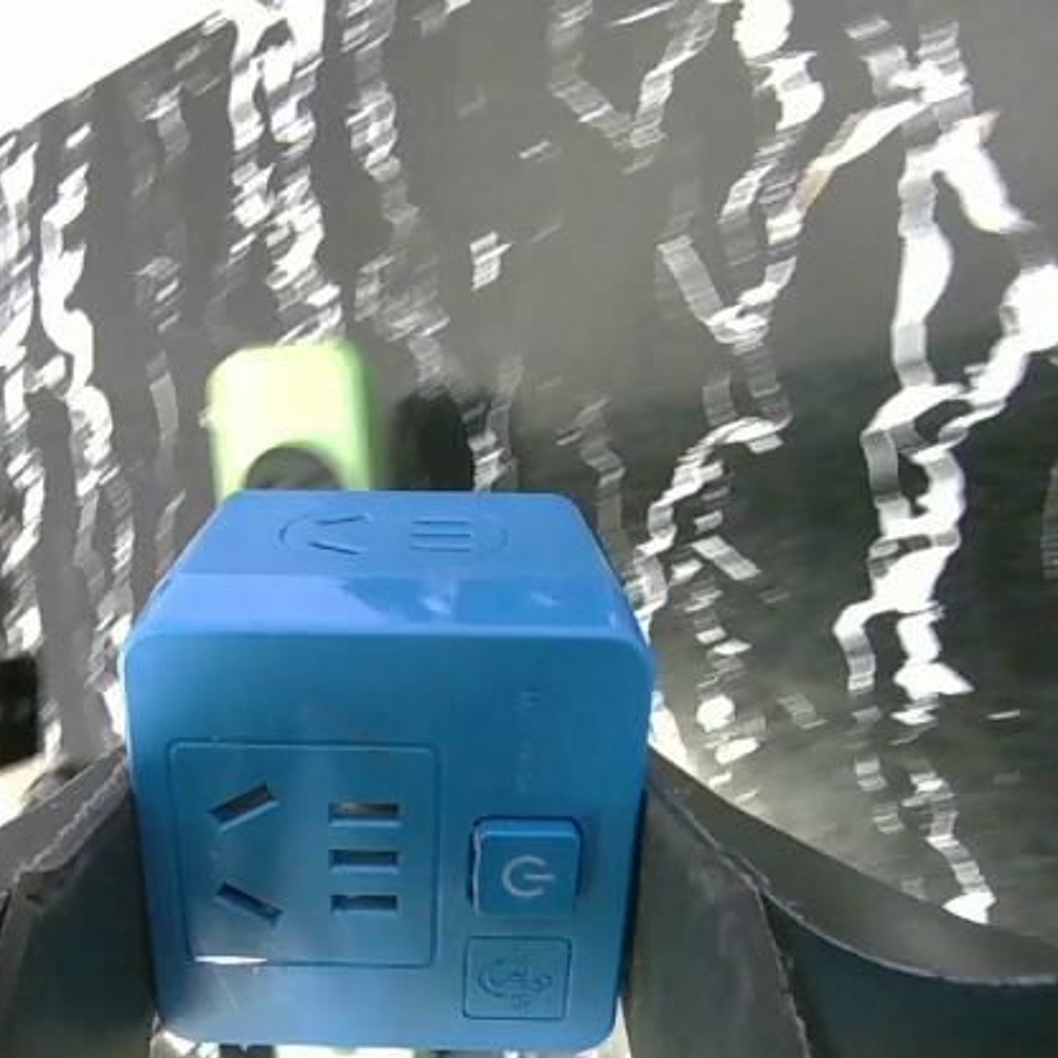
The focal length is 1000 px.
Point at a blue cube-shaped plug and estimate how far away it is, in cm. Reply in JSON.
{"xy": [385, 687], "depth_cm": 10.4}
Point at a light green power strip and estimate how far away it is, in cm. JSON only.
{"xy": [291, 408], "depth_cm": 29.4}
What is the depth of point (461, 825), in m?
0.110
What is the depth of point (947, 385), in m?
0.254
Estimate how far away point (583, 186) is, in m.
0.309
